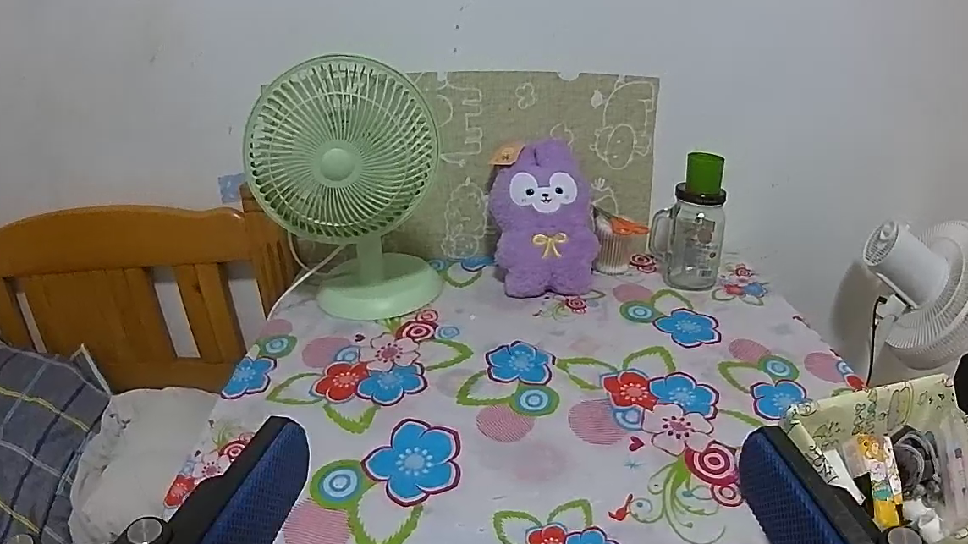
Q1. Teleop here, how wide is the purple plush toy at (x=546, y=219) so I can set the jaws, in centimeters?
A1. Approximately 14.0 cm

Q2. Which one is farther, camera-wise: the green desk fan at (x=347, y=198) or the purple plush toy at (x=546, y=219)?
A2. The purple plush toy

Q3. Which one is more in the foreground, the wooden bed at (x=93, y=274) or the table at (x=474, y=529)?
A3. The table

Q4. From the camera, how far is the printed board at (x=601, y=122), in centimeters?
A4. Approximately 74.8 cm

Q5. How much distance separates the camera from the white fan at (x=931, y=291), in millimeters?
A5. Approximately 702 mm

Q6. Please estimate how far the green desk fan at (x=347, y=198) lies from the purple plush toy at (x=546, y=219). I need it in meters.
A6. Approximately 0.263 m

